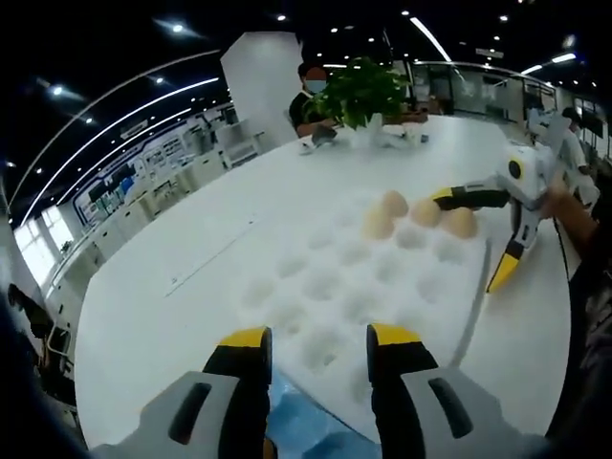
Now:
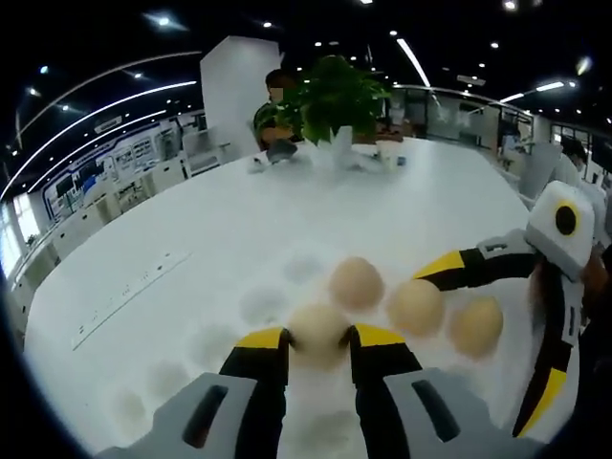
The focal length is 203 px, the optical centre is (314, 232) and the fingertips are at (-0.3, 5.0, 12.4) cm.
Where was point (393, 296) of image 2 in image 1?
[413, 210]
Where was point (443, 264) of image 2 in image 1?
[440, 194]
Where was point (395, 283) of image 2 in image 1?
[414, 204]
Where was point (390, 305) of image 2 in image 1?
[411, 214]
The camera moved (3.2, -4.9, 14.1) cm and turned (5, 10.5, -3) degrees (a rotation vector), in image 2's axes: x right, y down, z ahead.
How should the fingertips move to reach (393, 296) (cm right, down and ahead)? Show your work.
Match in image 1: (413, 210)
Lens distortion: too large to triangulate
Depth by eye ≈ 13.1 cm
Right of the camera ≈ 5.6 cm
Down from the camera ≈ 4.5 cm
Offset = (right, down, depth) - fingertips = (5.6, 4.5, 13.1) - (-0.3, 5.0, 12.4) = (5.9, -0.5, 0.7) cm
Between the fingers? no
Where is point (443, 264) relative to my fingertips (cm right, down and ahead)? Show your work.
Match in image 1: (440, 194)
Lens distortion: too large to triangulate
Depth by eye ≈ 13.7 cm
Right of the camera ≈ 10.3 cm
Down from the camera ≈ 2.5 cm
Offset = (right, down, depth) - fingertips = (10.3, 2.5, 13.7) - (-0.3, 5.0, 12.4) = (10.6, -2.5, 1.3) cm
Between the fingers? no
